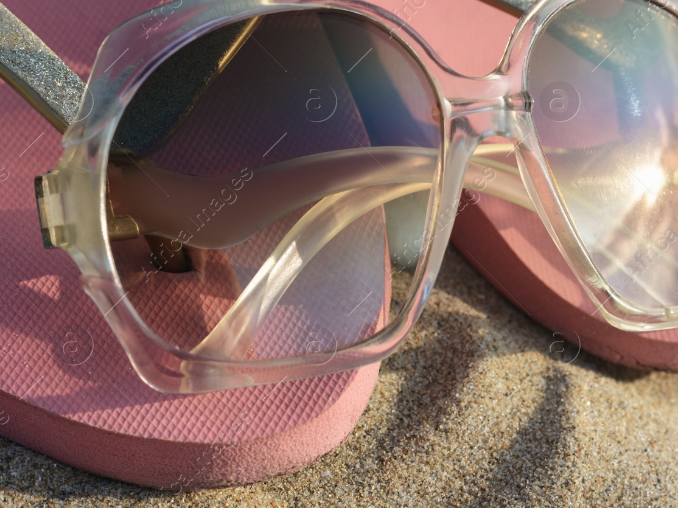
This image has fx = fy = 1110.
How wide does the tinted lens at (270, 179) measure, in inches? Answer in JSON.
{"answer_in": 2.2}
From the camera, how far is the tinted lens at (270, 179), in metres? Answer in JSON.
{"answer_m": 0.194}
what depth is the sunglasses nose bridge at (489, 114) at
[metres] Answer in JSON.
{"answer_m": 0.199}
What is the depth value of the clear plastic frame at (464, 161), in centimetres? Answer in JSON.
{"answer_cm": 19.7}
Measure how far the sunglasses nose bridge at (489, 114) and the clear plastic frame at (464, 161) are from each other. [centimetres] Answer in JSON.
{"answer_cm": 1.0}
